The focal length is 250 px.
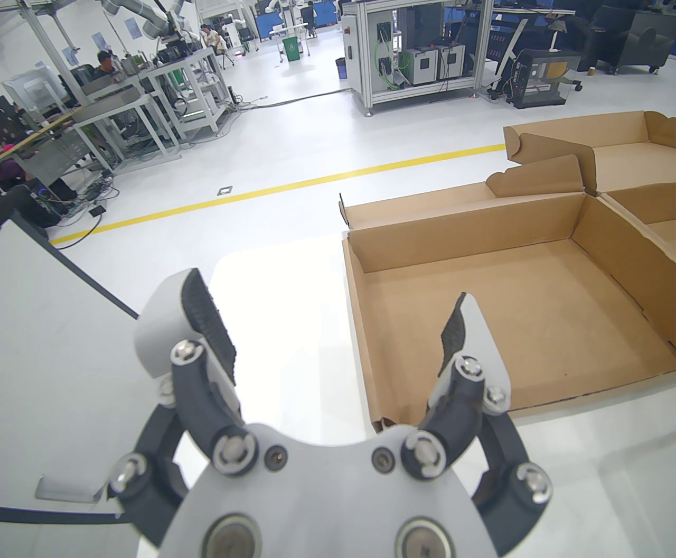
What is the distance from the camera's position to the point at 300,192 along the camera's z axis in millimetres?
1922

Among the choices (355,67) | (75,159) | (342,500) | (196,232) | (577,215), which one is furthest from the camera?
(75,159)

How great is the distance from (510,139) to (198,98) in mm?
3559

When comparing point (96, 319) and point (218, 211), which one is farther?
point (218, 211)

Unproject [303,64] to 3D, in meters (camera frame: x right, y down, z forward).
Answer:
(-0.505, -4.198, 4.689)

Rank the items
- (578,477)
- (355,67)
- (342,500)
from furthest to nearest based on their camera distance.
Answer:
1. (355,67)
2. (578,477)
3. (342,500)

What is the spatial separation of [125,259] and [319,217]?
1.452 meters

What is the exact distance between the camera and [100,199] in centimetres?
264.8

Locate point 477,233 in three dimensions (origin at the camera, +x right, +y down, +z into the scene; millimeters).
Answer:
(195, -65, 331)

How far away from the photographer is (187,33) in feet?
8.849

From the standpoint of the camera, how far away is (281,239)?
1608mm

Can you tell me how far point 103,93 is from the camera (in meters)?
2.634

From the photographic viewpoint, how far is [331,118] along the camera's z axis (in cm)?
279.5

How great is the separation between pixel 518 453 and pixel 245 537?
71 mm

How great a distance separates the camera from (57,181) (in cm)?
270.4

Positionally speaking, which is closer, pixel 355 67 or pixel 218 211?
pixel 218 211

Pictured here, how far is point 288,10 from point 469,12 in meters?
4.692

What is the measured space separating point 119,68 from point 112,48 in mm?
2036

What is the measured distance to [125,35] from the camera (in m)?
3.819

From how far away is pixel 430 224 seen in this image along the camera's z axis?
1.054ft

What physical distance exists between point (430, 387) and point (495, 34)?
3.580 m

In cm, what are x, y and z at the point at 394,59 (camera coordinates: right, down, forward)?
(64.7, -224.9, 243.5)

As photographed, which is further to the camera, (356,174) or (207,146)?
(207,146)
